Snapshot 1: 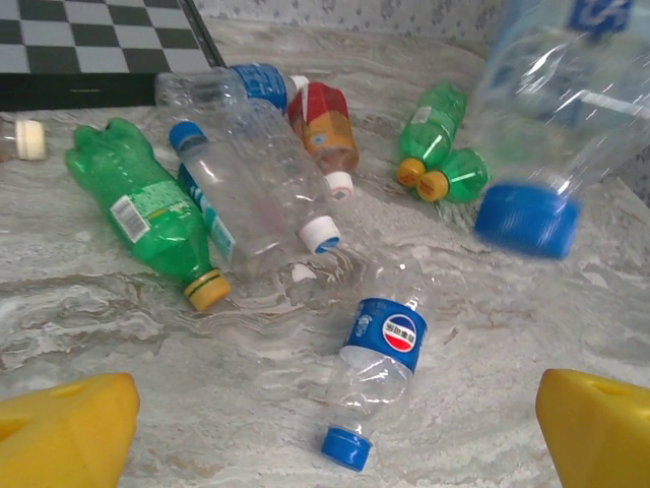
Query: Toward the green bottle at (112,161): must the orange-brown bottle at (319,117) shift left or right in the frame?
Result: left
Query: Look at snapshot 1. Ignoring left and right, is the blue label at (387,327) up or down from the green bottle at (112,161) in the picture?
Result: down
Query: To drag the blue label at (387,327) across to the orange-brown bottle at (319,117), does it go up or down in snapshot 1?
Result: up
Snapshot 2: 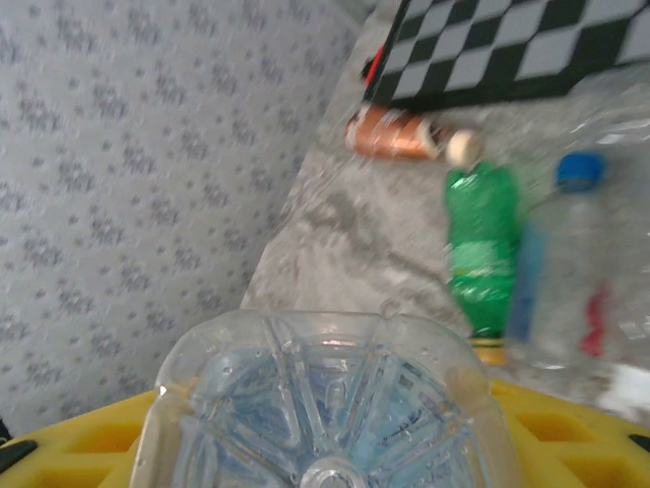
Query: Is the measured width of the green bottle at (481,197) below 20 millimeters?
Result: no
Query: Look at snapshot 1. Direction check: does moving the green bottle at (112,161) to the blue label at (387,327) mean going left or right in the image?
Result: right
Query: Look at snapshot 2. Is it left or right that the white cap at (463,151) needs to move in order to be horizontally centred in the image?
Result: left
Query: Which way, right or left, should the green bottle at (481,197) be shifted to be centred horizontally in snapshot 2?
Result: left
